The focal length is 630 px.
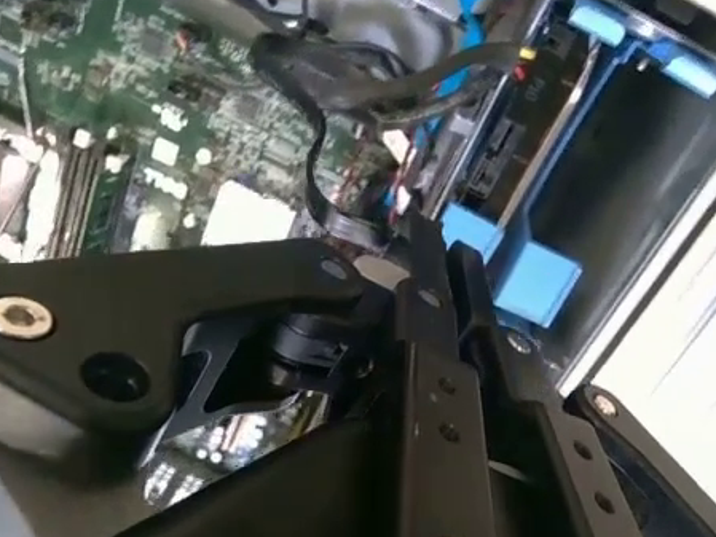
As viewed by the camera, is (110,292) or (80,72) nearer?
(110,292)

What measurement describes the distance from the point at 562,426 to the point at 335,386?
0.129ft

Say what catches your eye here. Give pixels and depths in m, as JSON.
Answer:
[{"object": "disk", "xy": [504, 145], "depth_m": 0.204}]

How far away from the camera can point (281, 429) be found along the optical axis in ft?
1.392

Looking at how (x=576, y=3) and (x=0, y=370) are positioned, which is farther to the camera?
(x=576, y=3)

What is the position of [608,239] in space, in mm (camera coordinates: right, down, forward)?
(100, -11, 244)

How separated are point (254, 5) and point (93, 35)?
0.091 meters

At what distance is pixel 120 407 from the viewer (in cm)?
7.0

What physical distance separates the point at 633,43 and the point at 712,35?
0.078ft

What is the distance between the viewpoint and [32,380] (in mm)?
68

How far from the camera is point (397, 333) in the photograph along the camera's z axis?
0.340ft

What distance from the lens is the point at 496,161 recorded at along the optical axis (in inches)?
8.12

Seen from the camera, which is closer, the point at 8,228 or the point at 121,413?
the point at 121,413

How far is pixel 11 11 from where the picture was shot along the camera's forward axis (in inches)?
14.04

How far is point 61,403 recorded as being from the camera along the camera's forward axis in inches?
2.66

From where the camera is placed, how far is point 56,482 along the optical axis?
6.9 centimetres

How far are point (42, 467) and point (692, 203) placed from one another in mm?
184

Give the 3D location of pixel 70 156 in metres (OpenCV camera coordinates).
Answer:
(-0.162, -0.063, 0.373)
